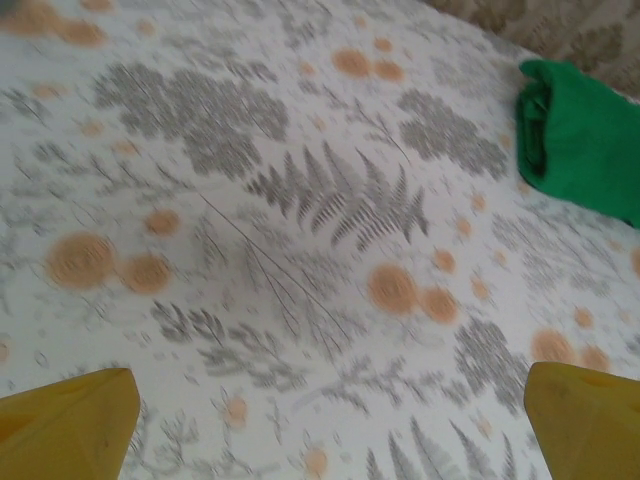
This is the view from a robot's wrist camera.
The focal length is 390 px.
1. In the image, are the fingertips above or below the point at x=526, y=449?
The fingertips appear above the point at x=526, y=449 in the image.
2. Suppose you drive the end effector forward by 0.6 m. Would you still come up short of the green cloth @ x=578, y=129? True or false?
false
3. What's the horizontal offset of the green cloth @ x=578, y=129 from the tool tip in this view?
That's 235 mm to the right.
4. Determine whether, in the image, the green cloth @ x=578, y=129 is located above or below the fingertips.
The green cloth @ x=578, y=129 appears above the fingertips in the image.
